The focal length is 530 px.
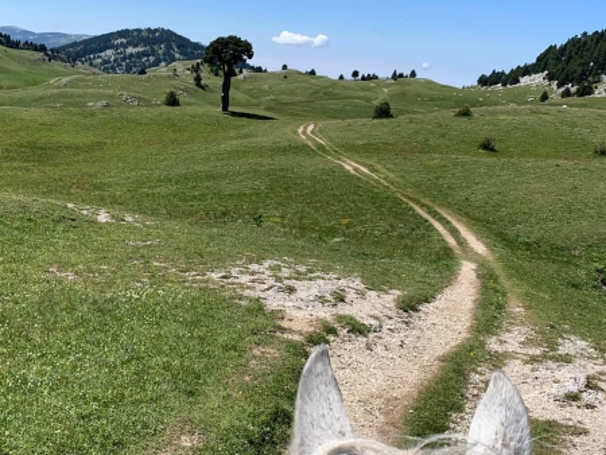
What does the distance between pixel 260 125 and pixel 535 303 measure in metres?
57.4

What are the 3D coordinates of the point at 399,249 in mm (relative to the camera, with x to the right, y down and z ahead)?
(5670, 1214, 33716)

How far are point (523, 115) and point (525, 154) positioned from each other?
1712 cm

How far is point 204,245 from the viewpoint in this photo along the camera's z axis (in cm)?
2778

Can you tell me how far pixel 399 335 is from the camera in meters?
19.5

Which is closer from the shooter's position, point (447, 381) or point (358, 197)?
point (447, 381)

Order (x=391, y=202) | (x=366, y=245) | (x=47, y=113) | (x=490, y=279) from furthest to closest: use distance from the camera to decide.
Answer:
(x=47, y=113)
(x=391, y=202)
(x=366, y=245)
(x=490, y=279)

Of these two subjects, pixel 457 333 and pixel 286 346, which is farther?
pixel 457 333

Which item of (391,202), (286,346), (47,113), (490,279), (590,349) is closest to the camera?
(286,346)

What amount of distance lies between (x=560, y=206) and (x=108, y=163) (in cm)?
4016

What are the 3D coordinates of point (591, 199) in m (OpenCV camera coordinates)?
(20.47, -2.25, 41.46)

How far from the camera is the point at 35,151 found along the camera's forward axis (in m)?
53.0

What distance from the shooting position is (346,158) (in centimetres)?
5743

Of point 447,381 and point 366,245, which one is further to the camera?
point 366,245

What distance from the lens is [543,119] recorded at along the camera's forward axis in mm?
75052

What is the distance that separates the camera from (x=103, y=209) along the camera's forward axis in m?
34.1

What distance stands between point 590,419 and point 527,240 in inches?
900

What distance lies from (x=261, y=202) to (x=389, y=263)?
1378 cm

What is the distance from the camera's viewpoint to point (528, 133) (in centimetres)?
6961

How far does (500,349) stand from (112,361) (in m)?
12.9

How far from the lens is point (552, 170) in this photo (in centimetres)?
4981

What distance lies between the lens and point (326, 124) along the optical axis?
78483mm

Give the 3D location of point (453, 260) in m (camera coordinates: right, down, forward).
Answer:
(8.23, 1.70, 31.60)
